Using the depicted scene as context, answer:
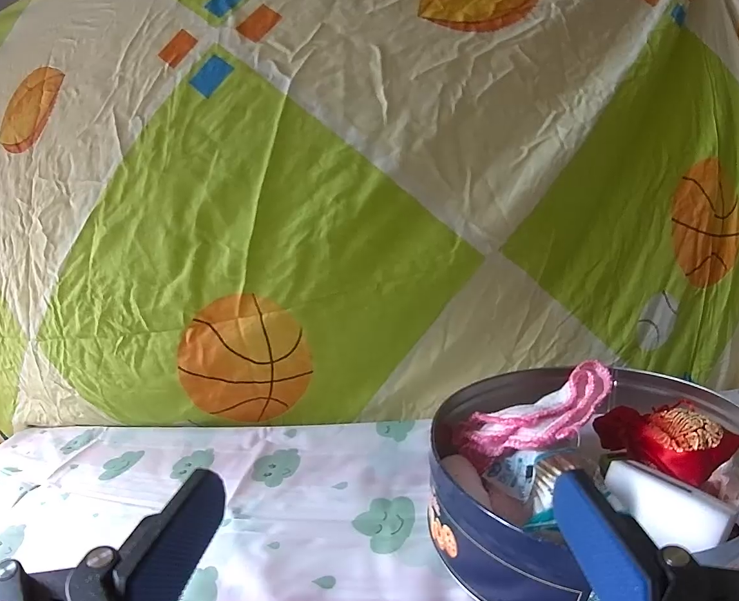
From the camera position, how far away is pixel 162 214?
350 mm

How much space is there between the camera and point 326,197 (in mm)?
344

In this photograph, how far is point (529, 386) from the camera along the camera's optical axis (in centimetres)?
35.5

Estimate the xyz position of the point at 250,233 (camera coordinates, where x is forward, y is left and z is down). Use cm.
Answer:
(34.9, 10.9, -6.4)

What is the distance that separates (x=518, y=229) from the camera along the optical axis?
14.07 inches

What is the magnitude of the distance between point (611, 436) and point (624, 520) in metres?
0.236

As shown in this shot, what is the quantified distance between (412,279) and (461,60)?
0.224 m

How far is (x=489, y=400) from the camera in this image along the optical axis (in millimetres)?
343

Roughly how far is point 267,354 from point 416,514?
21.1cm

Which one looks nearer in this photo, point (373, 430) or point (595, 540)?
point (595, 540)

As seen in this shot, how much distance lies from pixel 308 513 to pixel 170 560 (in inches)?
8.80

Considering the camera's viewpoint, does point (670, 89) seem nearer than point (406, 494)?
No

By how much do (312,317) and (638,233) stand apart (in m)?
0.366

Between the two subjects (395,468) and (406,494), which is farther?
(395,468)

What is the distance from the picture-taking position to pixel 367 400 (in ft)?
1.349

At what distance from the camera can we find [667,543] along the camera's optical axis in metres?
0.125

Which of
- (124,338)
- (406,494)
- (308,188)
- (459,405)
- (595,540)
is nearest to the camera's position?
(595,540)

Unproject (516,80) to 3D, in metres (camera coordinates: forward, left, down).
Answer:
(0.325, -0.138, -0.222)

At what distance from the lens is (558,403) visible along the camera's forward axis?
0.821 feet

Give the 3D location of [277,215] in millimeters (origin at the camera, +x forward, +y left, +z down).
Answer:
(348, 84, -79)

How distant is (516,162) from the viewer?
341mm

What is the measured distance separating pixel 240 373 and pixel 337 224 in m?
0.180

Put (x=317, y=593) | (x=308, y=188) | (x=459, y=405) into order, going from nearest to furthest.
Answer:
(x=317, y=593) → (x=459, y=405) → (x=308, y=188)
